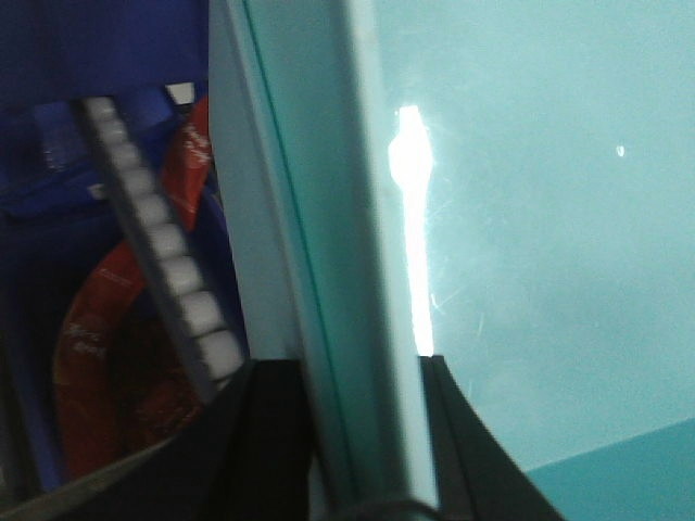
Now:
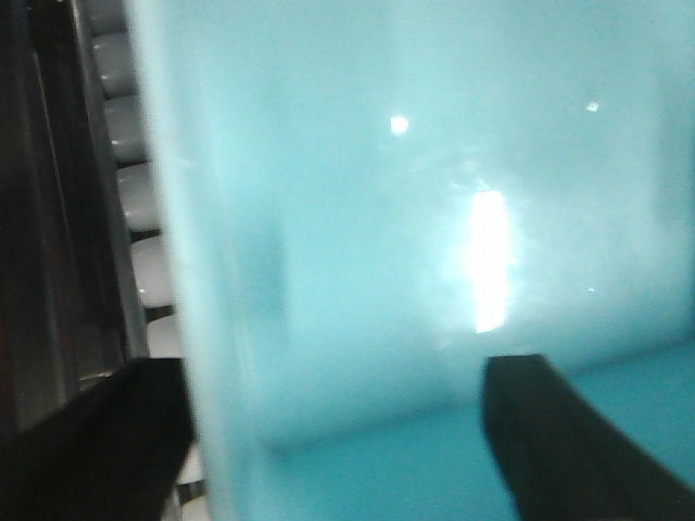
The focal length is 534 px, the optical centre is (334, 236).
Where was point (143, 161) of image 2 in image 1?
[155, 355]
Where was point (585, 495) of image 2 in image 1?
on the gripper
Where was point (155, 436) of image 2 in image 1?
on the gripper
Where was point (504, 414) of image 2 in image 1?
on the gripper
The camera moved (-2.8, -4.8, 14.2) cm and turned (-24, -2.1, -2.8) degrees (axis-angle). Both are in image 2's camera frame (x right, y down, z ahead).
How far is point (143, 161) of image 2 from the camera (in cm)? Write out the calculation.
In image 1: (155, 355)
Lens distortion: small
With the camera's turn undone = (155, 355) rotated by (24, 2.1, 2.8) degrees = (177, 120)
Disparity in y = 120 - 161 = -41 px
Pixels from centre = 120 - 236 = -116 px
Depth = (focal length * move down - pixels from centre * move ahead) / disparity = (534 * (-4.8) - (-116) * 14.2) / (-41) = (-2563.2 - (-1647.2)) / (-41) = -916 / (-41) = 22.3 cm
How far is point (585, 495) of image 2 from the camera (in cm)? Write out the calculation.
In image 1: it moves with the camera, so can't triangulate
Depth ≈ 7.0 cm
